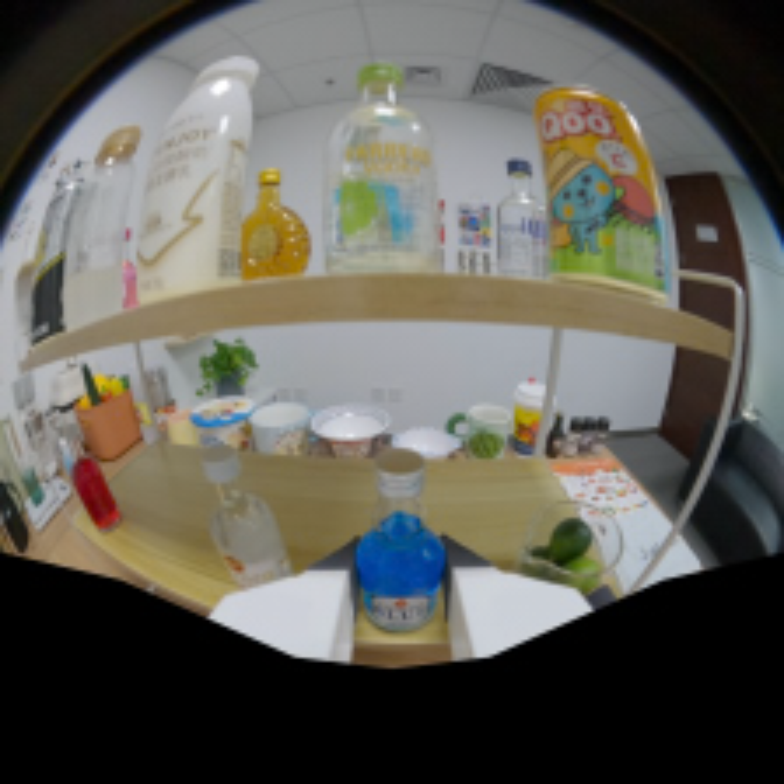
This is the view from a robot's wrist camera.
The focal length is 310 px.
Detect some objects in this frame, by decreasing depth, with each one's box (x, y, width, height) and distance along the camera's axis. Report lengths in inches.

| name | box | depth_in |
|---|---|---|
| green potted plant | [196, 340, 63, 56] | 49.4 |
| white bowl | [392, 427, 70, 31] | 22.6 |
| white bowl | [312, 402, 80, 56] | 21.7 |
| green white mug | [444, 402, 67, 56] | 21.4 |
| small amber bottle | [242, 168, 70, 112] | 7.1 |
| clear glass bottle | [497, 158, 42, 118] | 6.3 |
| green avocado | [550, 518, 42, 49] | 5.1 |
| clear glass bottle | [203, 444, 87, 144] | 4.9 |
| glass bowl | [514, 500, 109, 95] | 4.7 |
| clear glass bottle | [357, 448, 87, 186] | 3.7 |
| clear glass bottle | [326, 63, 115, 210] | 2.8 |

